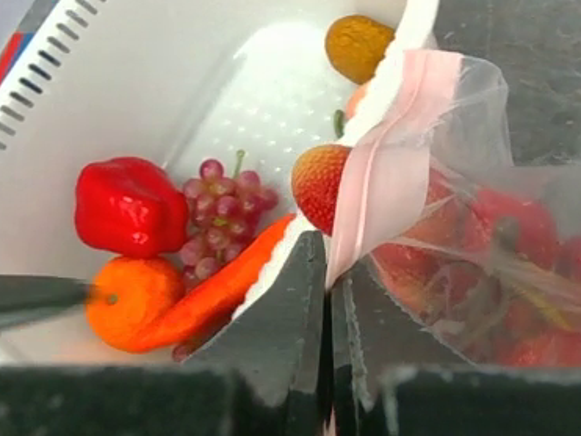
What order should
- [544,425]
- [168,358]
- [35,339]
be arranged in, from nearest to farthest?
[544,425], [35,339], [168,358]

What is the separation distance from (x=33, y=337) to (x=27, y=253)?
89mm

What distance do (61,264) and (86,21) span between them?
0.183 metres

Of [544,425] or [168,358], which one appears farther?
[168,358]

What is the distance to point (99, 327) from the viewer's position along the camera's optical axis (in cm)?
48.9

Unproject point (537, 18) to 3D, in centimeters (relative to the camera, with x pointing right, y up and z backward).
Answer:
(18.1, 14.5, -47.1)

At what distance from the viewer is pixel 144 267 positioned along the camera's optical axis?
49.3 centimetres

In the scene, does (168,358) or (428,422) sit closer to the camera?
(428,422)

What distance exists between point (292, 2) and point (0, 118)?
23.5 cm

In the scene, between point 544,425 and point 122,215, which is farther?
point 122,215

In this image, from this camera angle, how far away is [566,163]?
1.399 ft

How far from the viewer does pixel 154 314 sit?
48.1 cm

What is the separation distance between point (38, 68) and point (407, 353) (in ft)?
1.524

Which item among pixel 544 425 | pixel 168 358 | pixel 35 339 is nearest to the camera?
pixel 544 425

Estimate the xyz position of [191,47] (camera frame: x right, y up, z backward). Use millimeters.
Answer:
(-81, 142, -563)

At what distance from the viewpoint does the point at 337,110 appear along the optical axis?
0.525 meters

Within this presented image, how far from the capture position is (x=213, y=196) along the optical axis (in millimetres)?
499

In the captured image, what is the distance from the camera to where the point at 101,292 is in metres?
0.497

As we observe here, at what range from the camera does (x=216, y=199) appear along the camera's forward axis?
495mm

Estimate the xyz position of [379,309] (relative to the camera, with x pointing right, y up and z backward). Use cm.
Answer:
(1.3, -1.3, -10.0)

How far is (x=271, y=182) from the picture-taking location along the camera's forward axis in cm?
53.1

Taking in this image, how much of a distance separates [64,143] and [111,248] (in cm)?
8.8

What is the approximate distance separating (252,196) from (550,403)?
0.466m
